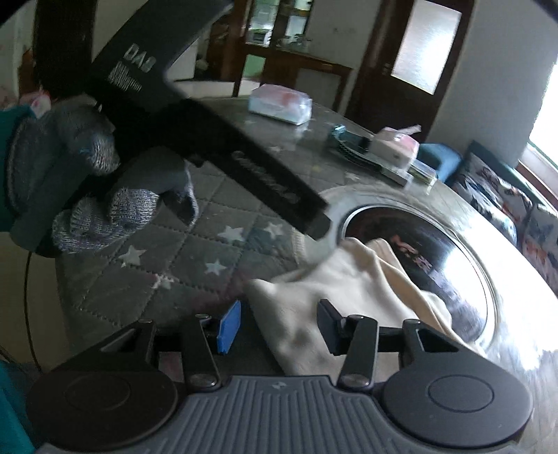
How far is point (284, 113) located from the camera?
50.0 cm

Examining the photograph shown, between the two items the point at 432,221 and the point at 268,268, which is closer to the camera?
the point at 268,268

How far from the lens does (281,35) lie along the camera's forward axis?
98.34 inches

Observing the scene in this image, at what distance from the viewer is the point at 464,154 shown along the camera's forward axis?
154.8 cm

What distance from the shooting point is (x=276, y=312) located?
0.558 feet

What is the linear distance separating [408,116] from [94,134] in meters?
2.53

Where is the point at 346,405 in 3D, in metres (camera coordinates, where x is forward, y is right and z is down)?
(0.047, 0.015, 0.035)

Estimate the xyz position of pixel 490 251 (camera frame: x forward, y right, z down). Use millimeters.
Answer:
(354, 382, 15)

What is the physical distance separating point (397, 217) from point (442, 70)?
225.6 centimetres

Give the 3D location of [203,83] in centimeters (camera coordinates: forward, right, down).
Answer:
(331.6, -114.9, -243.7)

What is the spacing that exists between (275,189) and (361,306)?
4.47 inches

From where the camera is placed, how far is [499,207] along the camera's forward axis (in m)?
1.24

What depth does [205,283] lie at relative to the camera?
199 millimetres

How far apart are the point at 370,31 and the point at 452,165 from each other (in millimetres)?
1521

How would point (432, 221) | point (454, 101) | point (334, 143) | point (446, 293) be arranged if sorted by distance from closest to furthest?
point (446, 293) → point (432, 221) → point (334, 143) → point (454, 101)

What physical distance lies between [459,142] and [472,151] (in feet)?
0.53

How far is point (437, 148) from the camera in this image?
4.224 feet

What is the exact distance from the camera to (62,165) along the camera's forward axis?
0.09 metres

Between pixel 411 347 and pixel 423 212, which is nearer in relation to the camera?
pixel 411 347

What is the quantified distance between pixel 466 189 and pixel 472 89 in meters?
0.89

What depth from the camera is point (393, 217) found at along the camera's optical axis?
0.34m

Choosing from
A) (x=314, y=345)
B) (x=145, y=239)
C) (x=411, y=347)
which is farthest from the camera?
(x=145, y=239)

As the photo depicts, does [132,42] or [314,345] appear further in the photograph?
[314,345]
